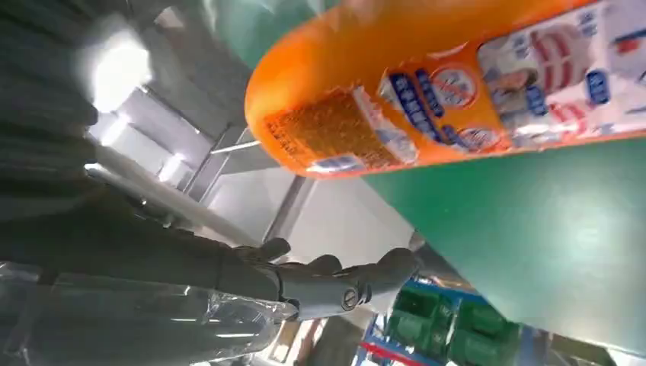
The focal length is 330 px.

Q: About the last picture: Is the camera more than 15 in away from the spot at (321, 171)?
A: no
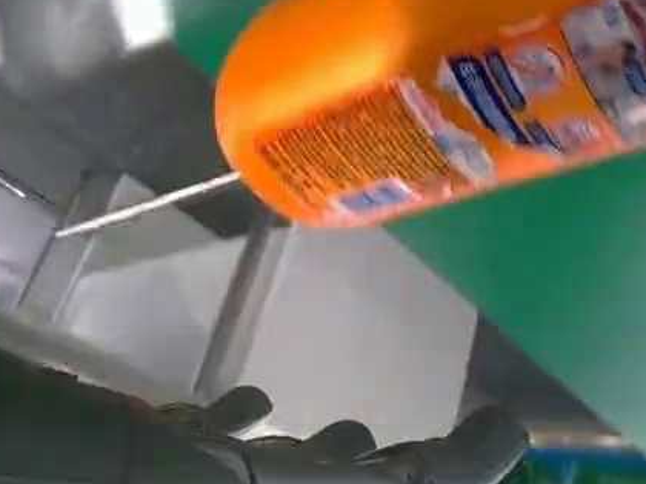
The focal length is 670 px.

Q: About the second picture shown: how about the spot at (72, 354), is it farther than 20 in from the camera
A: yes
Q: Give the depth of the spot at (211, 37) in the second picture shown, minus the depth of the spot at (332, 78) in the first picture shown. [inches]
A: 5.4 in
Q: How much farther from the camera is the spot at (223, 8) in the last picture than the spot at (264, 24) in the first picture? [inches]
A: 2.5 in
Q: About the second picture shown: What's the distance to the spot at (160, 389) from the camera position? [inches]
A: approx. 36.8 in
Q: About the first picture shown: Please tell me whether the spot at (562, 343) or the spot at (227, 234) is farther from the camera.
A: the spot at (562, 343)
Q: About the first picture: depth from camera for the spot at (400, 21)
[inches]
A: approx. 4.2 in
